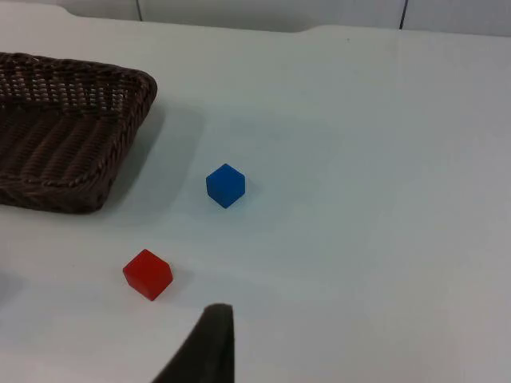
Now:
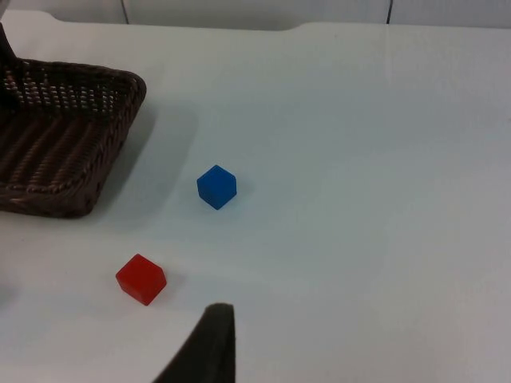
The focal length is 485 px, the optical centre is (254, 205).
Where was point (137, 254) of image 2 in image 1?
[145, 250]
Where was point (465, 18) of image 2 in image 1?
[477, 24]
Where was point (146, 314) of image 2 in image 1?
[151, 310]
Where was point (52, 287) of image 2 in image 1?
[59, 281]
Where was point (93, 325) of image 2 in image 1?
[99, 319]
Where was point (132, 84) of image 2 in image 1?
[143, 82]
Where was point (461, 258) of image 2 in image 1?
[469, 262]
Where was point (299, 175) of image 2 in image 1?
[307, 176]
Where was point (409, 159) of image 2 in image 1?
[419, 162]
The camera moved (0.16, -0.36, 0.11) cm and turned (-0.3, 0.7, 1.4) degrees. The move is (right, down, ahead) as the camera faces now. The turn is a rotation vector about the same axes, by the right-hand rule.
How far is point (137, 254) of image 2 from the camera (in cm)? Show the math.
In image 1: (145, 250)
Lens distortion: small
Corrected for the turn = (145, 250) rotated by (0.3, -0.7, -1.4) degrees = (140, 250)
Shift in y = 250 - 254 = -4 px, too small to triangulate
Depth: about 44.0 cm
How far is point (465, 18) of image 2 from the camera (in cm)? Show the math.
In image 1: (477, 24)
Lens distortion: small
Corrected for the turn = (477, 24) rotated by (0.3, -0.7, -1.4) degrees = (466, 17)
Shift in x = 466 - 465 = 1 px, too small to triangulate
Depth: about 71.6 cm
